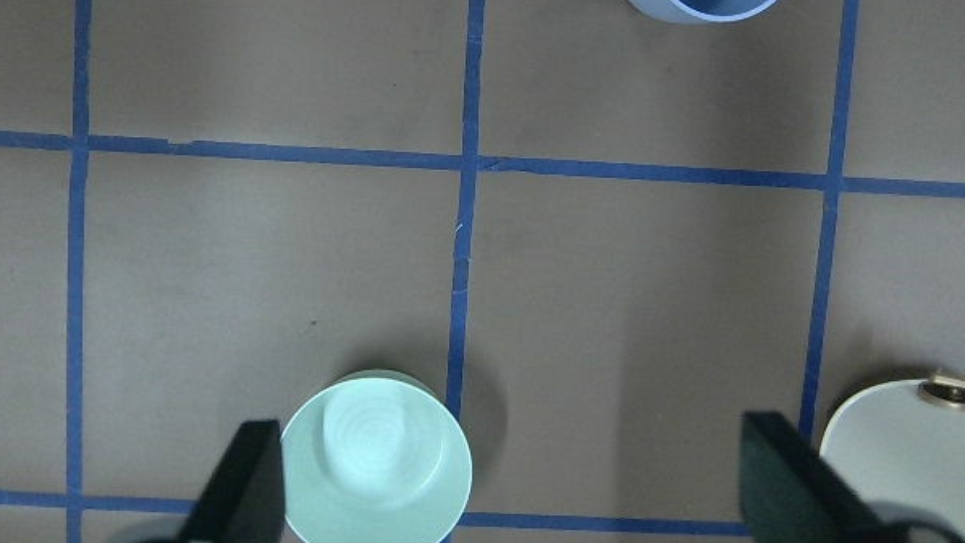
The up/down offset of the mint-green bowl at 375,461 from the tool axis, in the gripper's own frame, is 16.9 cm down.
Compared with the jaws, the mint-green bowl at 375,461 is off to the left.
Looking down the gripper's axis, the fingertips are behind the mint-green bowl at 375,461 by 31.1 cm.
